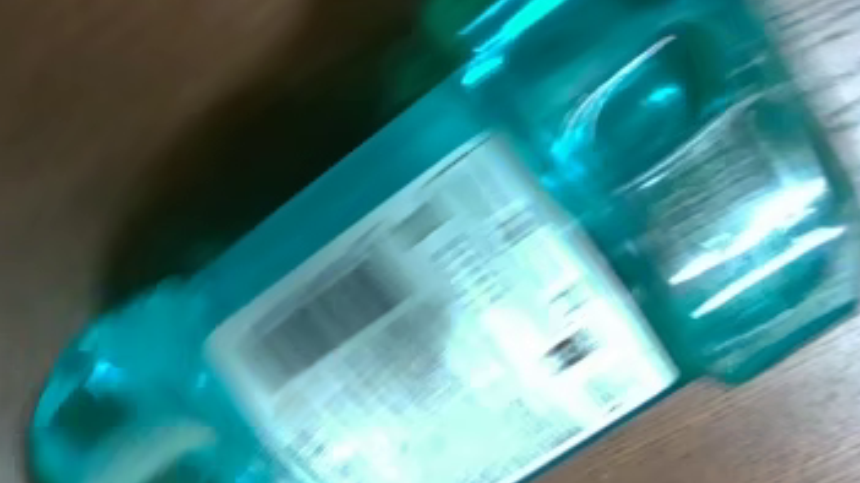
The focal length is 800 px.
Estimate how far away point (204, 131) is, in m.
0.143
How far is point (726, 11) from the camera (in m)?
0.114
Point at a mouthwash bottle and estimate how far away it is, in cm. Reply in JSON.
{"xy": [574, 243], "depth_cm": 11.8}
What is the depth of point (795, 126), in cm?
11.8
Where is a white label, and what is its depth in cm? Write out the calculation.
Position in the image: (444, 351)
Opposite edges: (289, 467), (592, 245)
Size in pixels = √((592 − 289)² + (467 − 245)²) = 376 px
Real size ≈ 5.8 cm
Distance from the camera = focal length × real size / size in pixels = 800 × 5.8 / 376 = 12.3 cm
